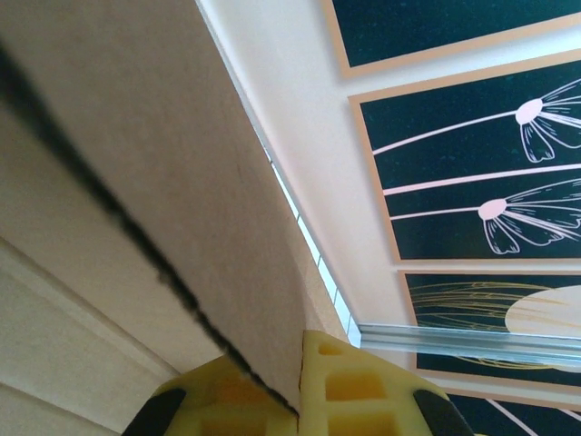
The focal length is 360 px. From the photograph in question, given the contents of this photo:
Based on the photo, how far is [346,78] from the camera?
0.381 metres

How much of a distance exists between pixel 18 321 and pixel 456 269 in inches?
23.02

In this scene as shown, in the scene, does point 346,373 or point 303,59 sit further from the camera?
point 303,59

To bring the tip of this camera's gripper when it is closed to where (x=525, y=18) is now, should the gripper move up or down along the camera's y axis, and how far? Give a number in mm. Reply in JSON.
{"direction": "up", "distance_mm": 205}

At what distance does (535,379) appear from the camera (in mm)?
670

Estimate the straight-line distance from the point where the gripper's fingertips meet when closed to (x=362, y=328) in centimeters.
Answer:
78.3

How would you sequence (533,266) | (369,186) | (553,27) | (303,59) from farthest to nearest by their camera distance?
(533,266) > (369,186) > (303,59) > (553,27)

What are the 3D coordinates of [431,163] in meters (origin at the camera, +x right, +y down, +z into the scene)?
(0.175, -0.070, 0.439)

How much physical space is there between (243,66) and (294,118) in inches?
3.28

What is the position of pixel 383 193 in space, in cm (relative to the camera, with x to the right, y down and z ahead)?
(13.2, -3.6, 50.0)

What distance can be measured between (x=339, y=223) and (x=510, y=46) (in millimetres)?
321

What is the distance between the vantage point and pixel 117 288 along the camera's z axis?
0.193 meters

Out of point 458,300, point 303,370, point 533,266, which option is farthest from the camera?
point 458,300

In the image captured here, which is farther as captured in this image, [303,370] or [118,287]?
[118,287]

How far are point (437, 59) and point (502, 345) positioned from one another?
0.615m

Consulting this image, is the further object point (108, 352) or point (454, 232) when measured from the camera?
point (454, 232)

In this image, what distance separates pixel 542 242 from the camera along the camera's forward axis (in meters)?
0.496

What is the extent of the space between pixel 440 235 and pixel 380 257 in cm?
11.3

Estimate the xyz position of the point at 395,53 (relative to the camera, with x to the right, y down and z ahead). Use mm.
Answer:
(104, -163, 349)

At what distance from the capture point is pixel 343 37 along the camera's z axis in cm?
34.9

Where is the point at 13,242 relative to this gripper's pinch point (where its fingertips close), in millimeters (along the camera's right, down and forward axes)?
(-128, -24, 70)

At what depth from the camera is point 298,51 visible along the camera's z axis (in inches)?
14.51

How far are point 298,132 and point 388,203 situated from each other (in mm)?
170

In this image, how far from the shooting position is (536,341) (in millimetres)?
686

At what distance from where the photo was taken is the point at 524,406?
652 mm

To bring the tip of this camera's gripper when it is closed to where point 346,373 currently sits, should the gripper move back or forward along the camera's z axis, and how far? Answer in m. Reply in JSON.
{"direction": "back", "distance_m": 0.022}

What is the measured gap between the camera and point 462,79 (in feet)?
1.157
